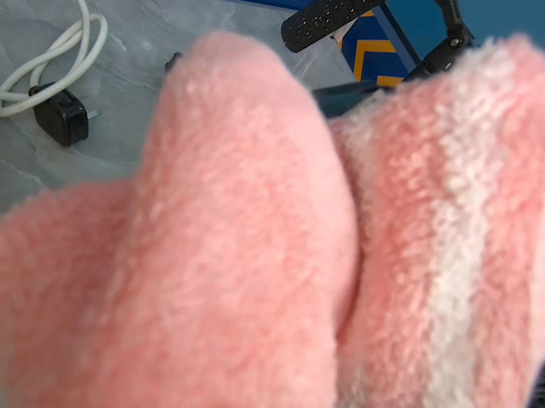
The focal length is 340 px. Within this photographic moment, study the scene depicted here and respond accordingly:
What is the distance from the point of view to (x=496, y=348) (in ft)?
0.180

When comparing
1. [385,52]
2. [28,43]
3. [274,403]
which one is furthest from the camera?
[385,52]

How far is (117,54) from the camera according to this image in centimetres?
37.8

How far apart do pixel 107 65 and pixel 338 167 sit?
1.247ft

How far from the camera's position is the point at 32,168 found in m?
0.282

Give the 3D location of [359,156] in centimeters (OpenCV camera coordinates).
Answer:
(1.5, -0.8, 6.2)

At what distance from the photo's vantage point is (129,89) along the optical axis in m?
0.366

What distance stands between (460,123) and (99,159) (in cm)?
32.4

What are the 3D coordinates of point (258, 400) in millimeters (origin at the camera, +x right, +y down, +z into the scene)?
(-2, 26, 48)

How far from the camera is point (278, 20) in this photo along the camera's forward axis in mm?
571

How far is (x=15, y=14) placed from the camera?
1.101 feet

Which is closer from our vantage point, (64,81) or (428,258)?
(428,258)

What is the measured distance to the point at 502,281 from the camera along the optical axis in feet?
0.178

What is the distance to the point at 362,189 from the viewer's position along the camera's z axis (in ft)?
0.202

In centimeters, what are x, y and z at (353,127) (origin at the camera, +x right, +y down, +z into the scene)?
(1.5, -1.3, 6.4)

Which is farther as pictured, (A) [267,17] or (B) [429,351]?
(A) [267,17]

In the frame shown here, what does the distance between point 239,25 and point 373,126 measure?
0.514m

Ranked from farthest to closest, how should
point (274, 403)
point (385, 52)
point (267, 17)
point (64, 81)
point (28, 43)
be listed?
point (385, 52) → point (267, 17) → point (28, 43) → point (64, 81) → point (274, 403)

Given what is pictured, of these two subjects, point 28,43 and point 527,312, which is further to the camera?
point 28,43

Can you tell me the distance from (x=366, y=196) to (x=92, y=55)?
1.040 feet

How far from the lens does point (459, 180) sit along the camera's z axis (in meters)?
0.054

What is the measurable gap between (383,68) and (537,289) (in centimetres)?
66.6

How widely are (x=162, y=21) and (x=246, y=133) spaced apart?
456 millimetres
